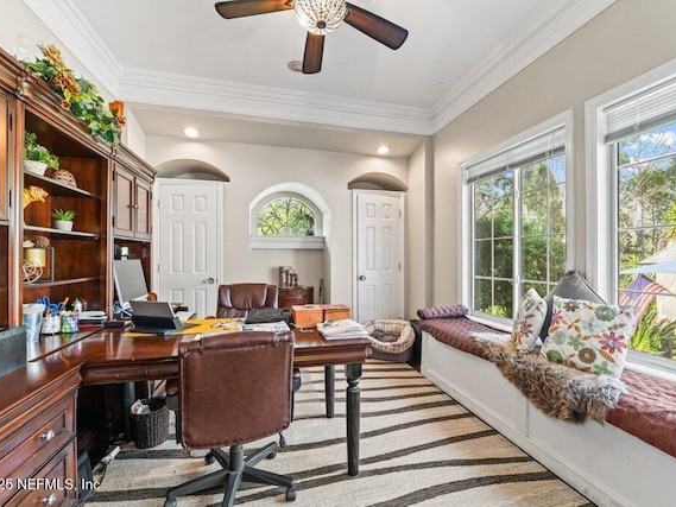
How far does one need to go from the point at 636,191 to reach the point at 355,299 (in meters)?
3.27

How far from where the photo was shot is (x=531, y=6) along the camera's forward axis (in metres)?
2.41

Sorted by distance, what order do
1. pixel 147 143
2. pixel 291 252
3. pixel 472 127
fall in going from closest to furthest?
pixel 472 127 → pixel 147 143 → pixel 291 252

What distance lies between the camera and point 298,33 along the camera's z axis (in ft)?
9.17

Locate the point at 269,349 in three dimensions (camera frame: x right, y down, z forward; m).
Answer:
(-0.30, 0.42, 1.55)

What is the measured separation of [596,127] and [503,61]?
1124mm

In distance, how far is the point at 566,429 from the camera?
6.16 ft

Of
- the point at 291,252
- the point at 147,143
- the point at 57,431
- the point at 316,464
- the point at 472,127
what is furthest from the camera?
the point at 291,252

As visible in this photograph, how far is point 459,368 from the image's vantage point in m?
2.90

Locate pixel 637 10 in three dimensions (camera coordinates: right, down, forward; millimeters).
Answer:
(1702, -1383, 1962)

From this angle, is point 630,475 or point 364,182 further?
point 364,182

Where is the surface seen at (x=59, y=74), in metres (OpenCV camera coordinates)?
(-1.42, -0.92, 1.84)

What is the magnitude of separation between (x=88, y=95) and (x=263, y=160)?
255 centimetres

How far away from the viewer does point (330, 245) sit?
4746 millimetres

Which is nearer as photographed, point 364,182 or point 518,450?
point 518,450

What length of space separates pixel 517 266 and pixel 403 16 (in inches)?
87.0

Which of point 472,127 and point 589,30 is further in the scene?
point 472,127

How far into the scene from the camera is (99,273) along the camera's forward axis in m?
2.45

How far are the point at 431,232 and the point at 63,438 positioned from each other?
149 inches

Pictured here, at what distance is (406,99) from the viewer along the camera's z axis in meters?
3.86

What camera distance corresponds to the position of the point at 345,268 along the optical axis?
479cm

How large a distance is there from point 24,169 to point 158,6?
1.53 metres

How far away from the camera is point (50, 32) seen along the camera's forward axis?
242 centimetres
